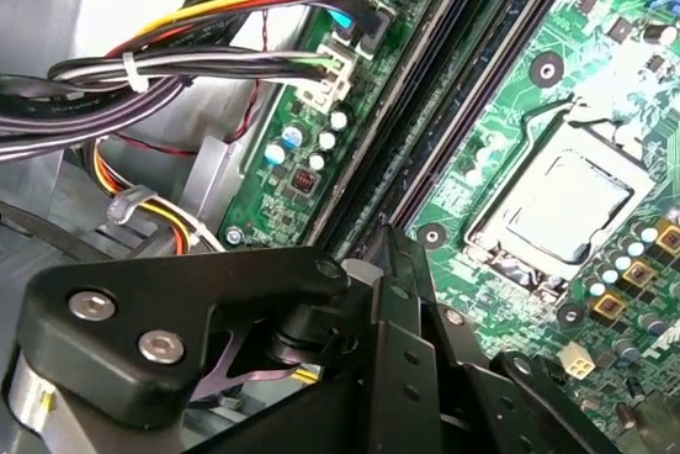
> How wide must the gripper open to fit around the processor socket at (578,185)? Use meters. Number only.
0.056
